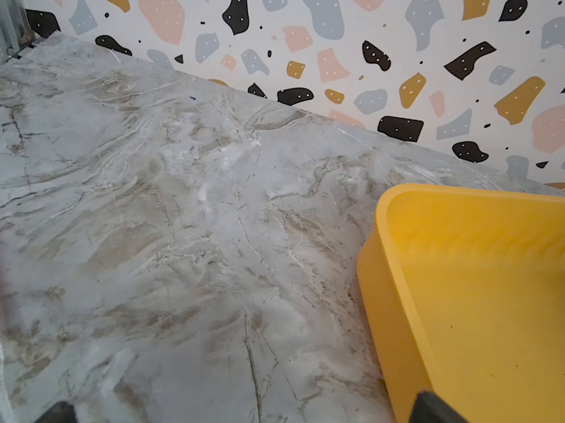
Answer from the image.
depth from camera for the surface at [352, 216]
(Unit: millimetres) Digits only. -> 340
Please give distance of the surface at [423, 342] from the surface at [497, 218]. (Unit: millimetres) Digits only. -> 169
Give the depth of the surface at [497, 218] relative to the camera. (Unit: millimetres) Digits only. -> 308
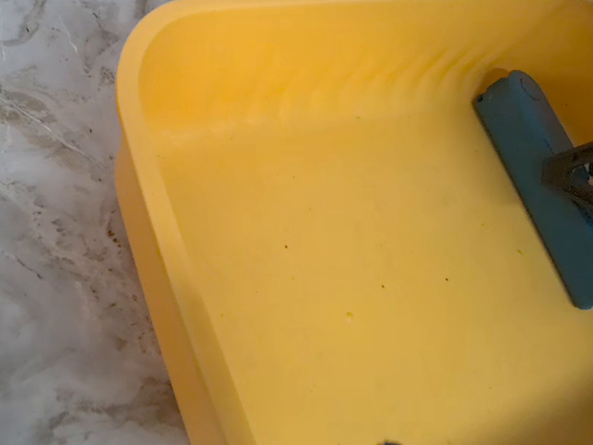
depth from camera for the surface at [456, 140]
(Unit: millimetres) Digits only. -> 341
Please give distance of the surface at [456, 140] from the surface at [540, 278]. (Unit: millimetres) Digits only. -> 85
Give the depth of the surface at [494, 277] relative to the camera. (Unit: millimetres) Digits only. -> 306
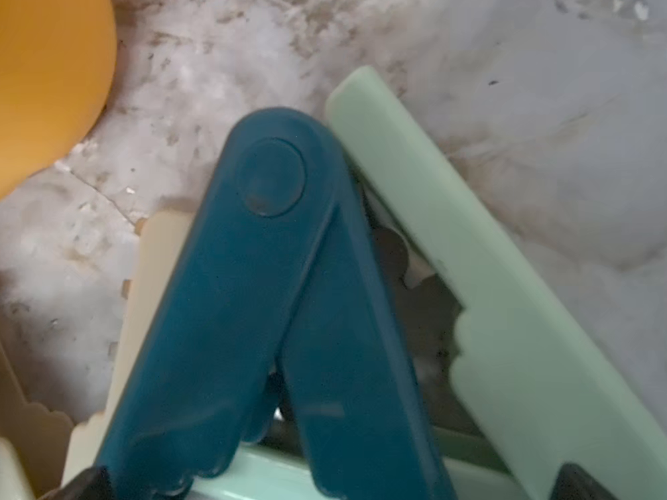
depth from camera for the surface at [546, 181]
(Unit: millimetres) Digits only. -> 122
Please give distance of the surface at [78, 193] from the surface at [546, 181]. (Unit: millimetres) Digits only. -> 151
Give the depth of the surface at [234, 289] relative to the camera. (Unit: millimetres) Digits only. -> 97
